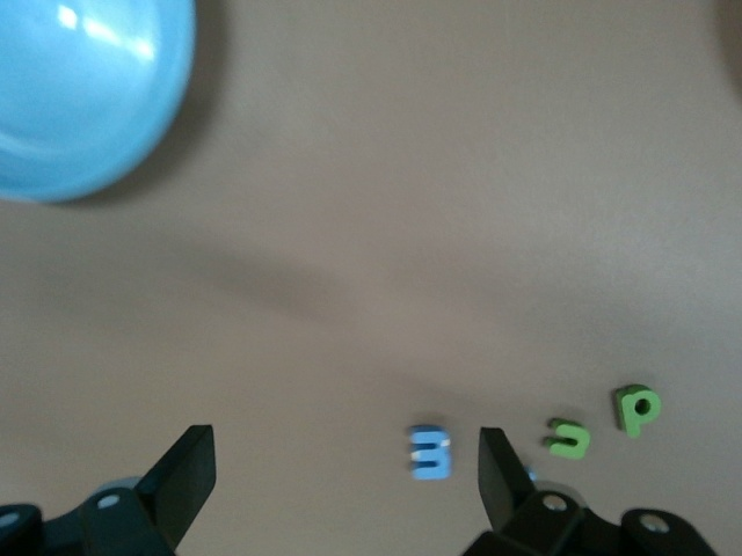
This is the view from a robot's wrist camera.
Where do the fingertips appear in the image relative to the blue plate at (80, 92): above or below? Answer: below
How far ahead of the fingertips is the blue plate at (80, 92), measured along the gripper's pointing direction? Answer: roughly 98 millimeters
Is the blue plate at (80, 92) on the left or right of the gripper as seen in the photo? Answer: left
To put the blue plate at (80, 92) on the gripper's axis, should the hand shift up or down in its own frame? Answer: up
